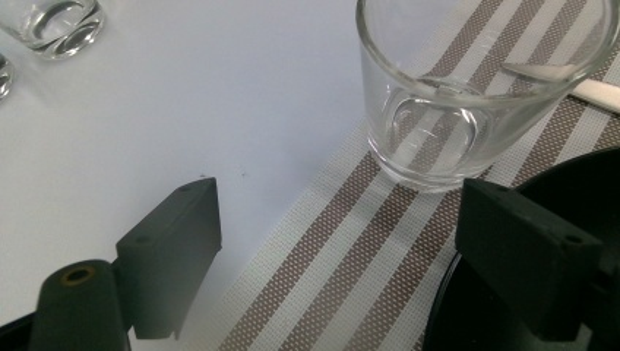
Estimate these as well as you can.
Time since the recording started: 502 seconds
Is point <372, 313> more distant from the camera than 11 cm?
yes
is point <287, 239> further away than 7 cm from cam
yes
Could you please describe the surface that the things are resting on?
They are on a pale tabletop, partly covered by a brown-and-white striped placemat.
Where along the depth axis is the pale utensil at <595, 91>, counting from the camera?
16.5 cm
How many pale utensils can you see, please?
Just one.
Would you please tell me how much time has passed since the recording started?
It has been 502 seconds since the recording started.
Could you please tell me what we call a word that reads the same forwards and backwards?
A word that reads the same in both directions is called a palindrome.
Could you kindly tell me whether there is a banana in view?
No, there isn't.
